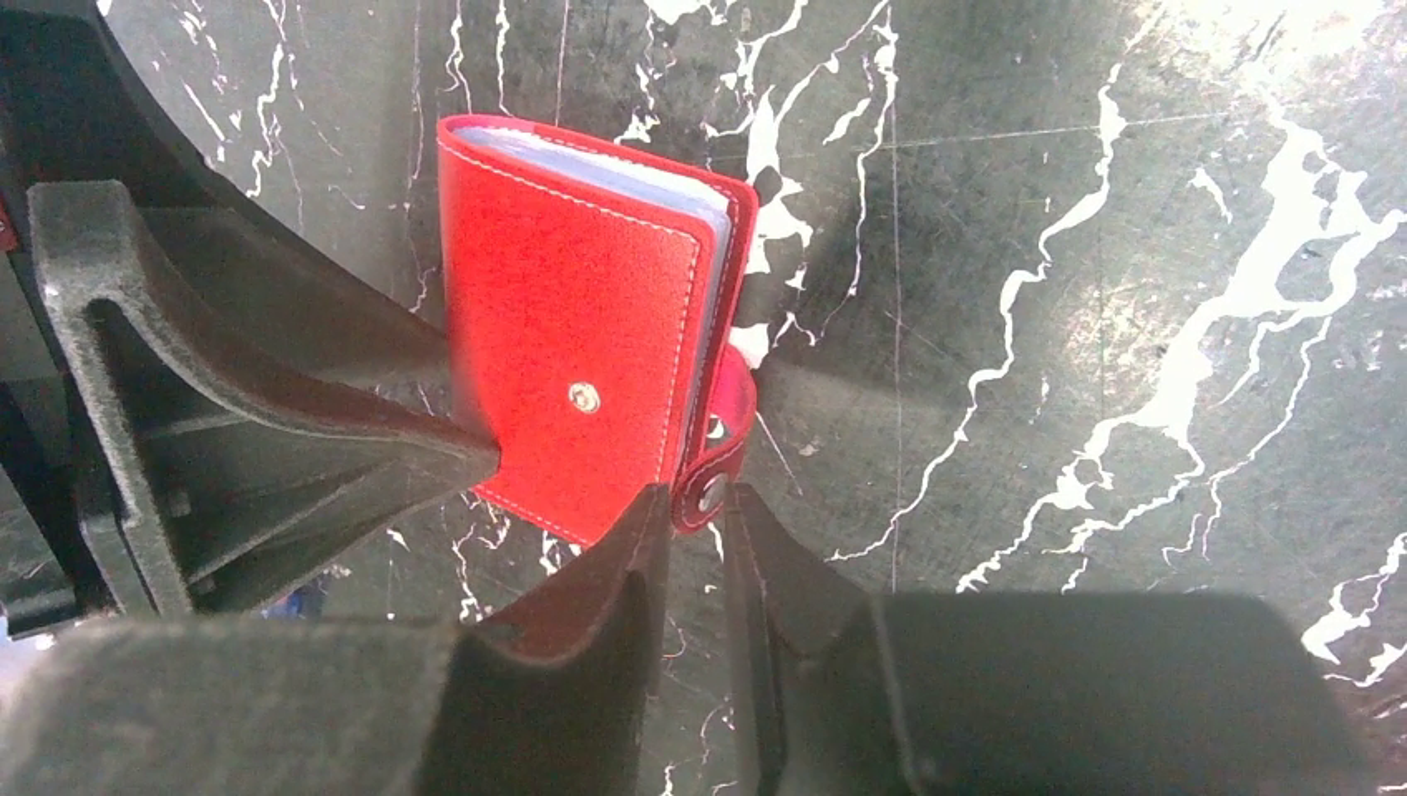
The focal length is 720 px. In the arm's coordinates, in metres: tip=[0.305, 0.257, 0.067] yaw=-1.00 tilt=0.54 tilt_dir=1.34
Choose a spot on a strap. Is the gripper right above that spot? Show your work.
Strap: at (730, 388)
Spot straight below the gripper: (731, 408)
Gap right in the image ≈ -0.001 m
Gap up in the image ≈ 0.004 m
Image right, in the arm's axes = (cos(yaw), sin(yaw)) = (cos(-1.00), sin(-1.00)) = (0.540, -0.841)
Image up, in the arm's axes = (-sin(yaw), cos(yaw)) = (0.841, 0.540)
Move = gap right × image right + gap up × image up = -0.001 × (0.540, -0.841) + 0.004 × (0.841, 0.540) = (0.003, 0.003) m
New position = tip + move = (0.305, 0.257) + (0.003, 0.003) = (0.308, 0.260) m
Length of the move = √(0.003² + 0.003²) = 0.004 m
Lined up (within 0.02 m)? 0.004 < 0.02, so yes
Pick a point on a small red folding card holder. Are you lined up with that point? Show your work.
Small red folding card holder: at (598, 232)
Spot straight below the gripper: (731, 408)
Gap right in the image ≈ -0.023 m
Gap up in the image ≈ 0.048 m
Image right, in the arm's axes = (cos(yaw), sin(yaw)) = (cos(-1.00), sin(-1.00)) = (0.540, -0.841)
Image up, in the arm's axes = (-sin(yaw), cos(yaw)) = (0.841, 0.540)
Move = gap right × image right + gap up × image up = -0.023 × (0.540, -0.841) + 0.048 × (0.841, 0.540) = (0.028, 0.045) m
New position = tip + move = (0.305, 0.257) + (0.028, 0.045) = (0.333, 0.302) m
Length of the move = √(0.028² + 0.045²) = 0.053 m
Lined up (within 0.02 m)? 0.053 ≥ 0.02, so no
